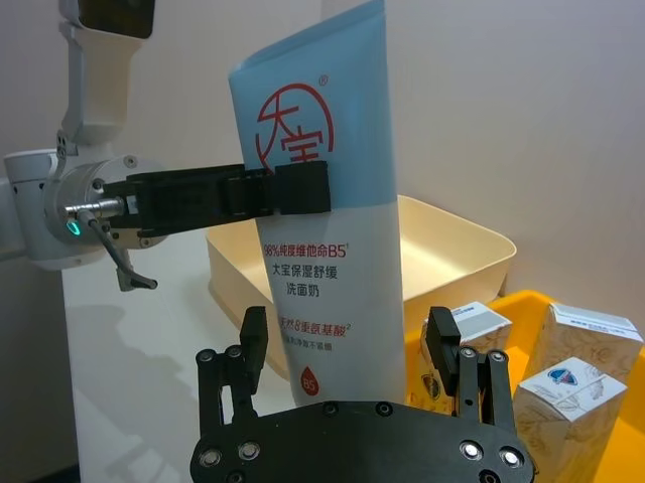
The camera sees the tube seen at (x=338, y=257) at a depth of 13.5 centimetres.
From the viewpoint of this photo, the point at (x=97, y=400) is 33.2 centimetres away.
In this image, the depth of the point at (x=290, y=461) is roughly 10.6 centimetres.
A straight line from the tube seen at (x=338, y=257) to the point at (x=613, y=324) would be 28.5 centimetres long.
As the crow flies, the point at (x=483, y=179) to the point at (x=97, y=400) is 50.7 centimetres.
In the real scene, the point at (x=290, y=461) and the point at (x=195, y=366) are separated by 29.8 centimetres, point to point.
